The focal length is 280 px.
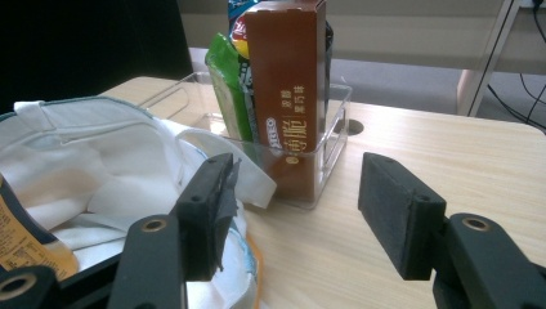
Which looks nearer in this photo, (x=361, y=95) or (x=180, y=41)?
(x=180, y=41)

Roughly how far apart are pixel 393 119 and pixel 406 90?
168.0 cm

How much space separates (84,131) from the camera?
0.839ft

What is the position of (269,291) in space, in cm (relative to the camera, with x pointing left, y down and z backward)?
(0.3, 11.5, -23.6)

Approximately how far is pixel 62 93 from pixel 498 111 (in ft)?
7.324

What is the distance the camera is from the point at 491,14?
3.837 feet

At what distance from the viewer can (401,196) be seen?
7.6 centimetres

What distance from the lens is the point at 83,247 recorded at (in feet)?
0.913

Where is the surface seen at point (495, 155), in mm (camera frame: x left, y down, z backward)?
(-278, 0, -348)

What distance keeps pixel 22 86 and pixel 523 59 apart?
6.723 ft

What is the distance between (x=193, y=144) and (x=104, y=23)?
1.443 meters

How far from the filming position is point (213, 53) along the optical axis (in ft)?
0.995

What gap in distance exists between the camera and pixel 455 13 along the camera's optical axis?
48.06 inches

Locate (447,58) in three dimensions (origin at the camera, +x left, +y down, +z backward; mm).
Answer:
(-837, -463, -1333)

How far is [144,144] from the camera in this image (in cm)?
29.6

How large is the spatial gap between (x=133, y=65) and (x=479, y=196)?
159.0 cm

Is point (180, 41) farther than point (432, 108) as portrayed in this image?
No

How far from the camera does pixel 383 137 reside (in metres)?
0.399

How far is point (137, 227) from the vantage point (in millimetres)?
65

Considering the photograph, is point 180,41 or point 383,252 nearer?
point 383,252

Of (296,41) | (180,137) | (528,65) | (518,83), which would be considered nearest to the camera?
(180,137)

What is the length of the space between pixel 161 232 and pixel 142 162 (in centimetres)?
28.0

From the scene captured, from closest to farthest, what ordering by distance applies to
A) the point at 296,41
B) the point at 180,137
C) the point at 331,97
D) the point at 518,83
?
the point at 180,137 < the point at 296,41 < the point at 331,97 < the point at 518,83
